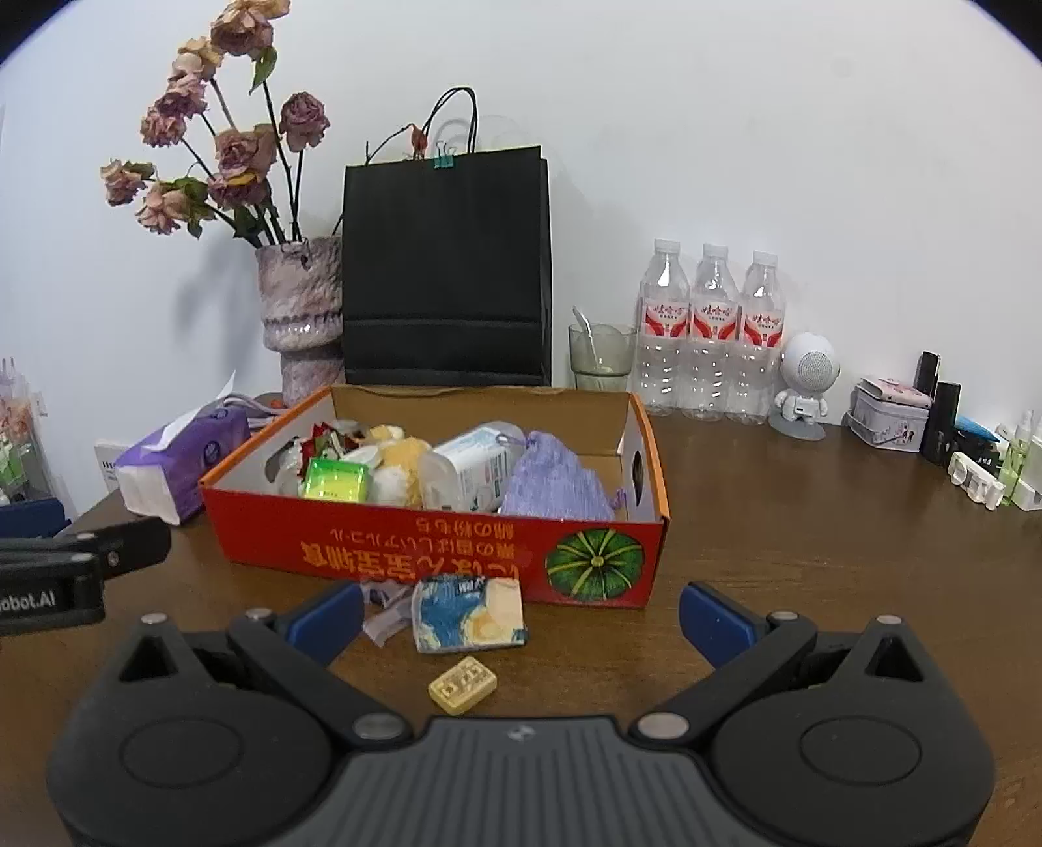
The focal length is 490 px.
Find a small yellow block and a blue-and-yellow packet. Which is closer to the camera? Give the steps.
Small yellow block: pixel (462, 683), depth ~ 23.2 cm
Blue-and-yellow packet: pixel (469, 614), depth ~ 27.4 cm
Comparison: 23.2 < 27.4
Answer: small yellow block
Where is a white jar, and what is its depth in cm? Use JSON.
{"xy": [478, 461], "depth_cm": 35.8}
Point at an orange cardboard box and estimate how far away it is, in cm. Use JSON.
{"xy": [417, 553], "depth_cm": 29.1}
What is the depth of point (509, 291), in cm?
50.2
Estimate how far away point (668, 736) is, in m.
0.054
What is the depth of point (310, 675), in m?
0.066
